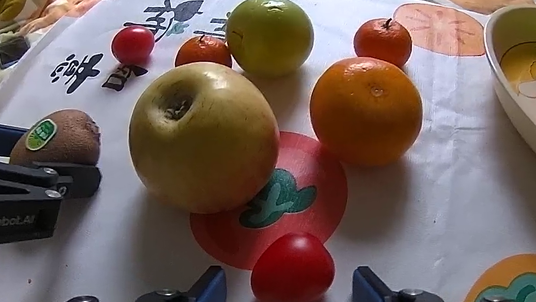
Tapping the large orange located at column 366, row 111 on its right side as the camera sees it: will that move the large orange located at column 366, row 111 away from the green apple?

no

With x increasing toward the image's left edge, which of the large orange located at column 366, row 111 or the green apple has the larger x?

the green apple

